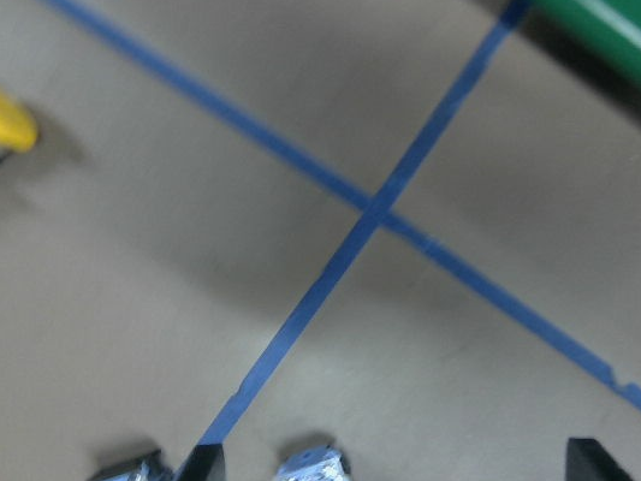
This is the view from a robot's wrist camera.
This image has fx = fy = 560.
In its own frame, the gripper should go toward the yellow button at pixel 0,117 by 17.4 cm to the left and 10.9 cm up.
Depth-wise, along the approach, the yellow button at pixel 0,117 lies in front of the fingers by 10.8 cm.
